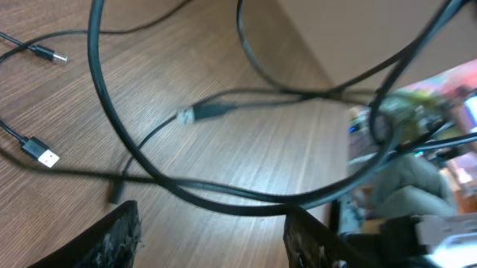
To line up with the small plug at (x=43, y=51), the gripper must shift left.
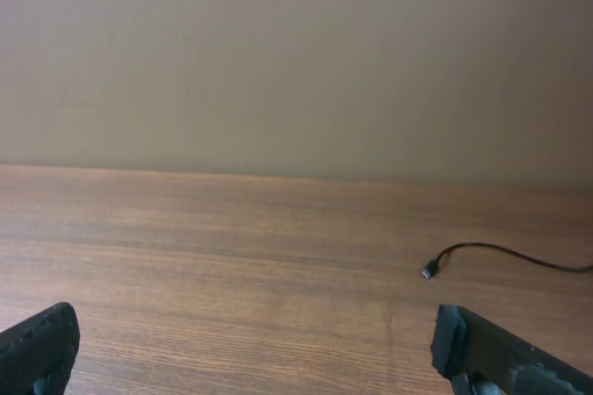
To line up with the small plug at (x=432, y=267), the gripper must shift right.
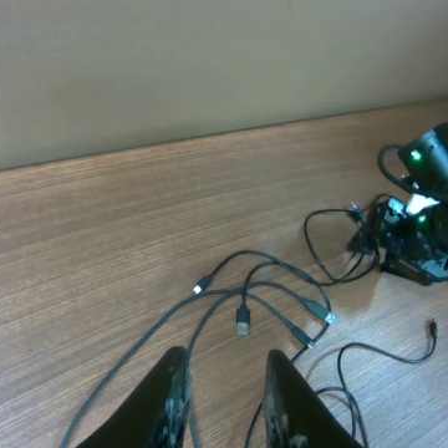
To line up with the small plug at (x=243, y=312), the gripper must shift right.
